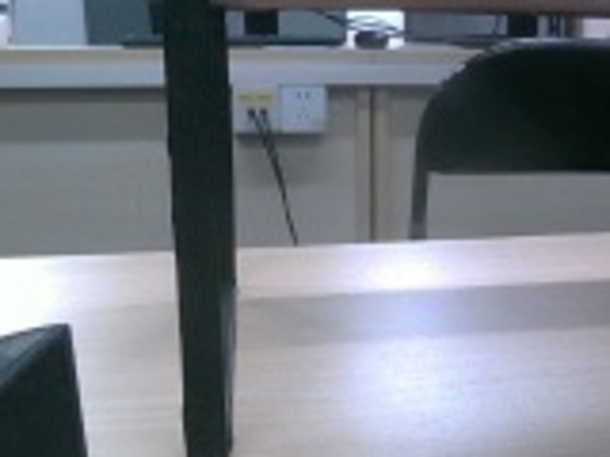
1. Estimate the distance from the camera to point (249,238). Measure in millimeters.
Judging by eye, point (249,238) is 1583 mm from the camera.
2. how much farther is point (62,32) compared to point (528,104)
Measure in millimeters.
The additional distance from the camera to point (62,32), beyond point (528,104), is 1282 mm.
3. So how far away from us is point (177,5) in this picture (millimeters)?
In this image, the depth of point (177,5) is roughly 219 mm.
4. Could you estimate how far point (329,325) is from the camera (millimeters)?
Along the camera's viewing axis, point (329,325) is 396 mm out.
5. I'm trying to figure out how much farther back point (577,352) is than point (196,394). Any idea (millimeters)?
Depth-wise, point (577,352) exceeds point (196,394) by 105 mm.
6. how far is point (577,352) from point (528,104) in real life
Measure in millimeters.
The 3D distance between point (528,104) and point (577,352) comes to 661 mm.
